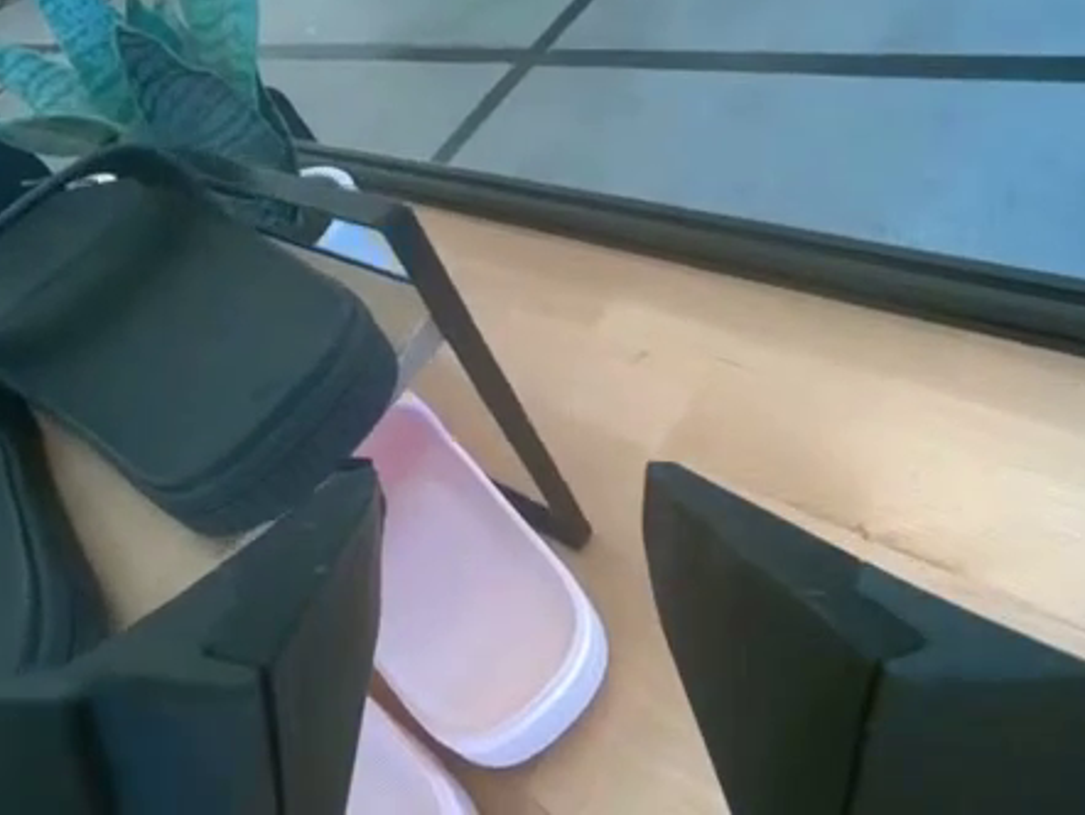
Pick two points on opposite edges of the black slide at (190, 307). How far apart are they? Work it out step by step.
True span: about 7.9 cm
Edge pixels: (86, 441), (252, 228)
Span in pixels = sqrt((252 - 86)^2 + (441 - 228)^2) = 270 px
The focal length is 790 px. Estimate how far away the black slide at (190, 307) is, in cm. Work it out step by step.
Depth = focal length * true span / span in pixels = 790 * 7.9 / 270 = 23.1 cm
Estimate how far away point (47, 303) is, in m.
0.249
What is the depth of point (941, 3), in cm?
175.7
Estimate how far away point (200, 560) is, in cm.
20.8
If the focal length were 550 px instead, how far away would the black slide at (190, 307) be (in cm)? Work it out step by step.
Depth = focal length * true span / span in pixels = 550 * 7.9 / 270 = 16.1 cm
